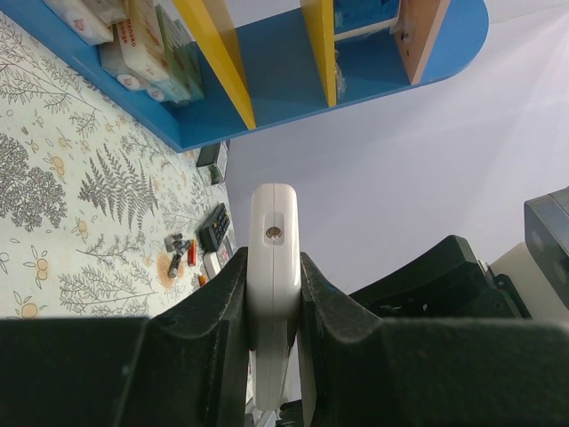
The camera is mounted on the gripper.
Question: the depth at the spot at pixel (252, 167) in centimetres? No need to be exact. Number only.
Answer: 91

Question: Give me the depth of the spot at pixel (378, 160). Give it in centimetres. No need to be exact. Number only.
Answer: 86

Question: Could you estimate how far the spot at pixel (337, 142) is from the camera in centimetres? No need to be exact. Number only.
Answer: 89

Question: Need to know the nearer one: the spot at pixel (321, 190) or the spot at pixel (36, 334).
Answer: spot at pixel (36, 334)

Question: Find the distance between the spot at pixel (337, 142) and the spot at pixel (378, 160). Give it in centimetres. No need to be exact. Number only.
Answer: 11

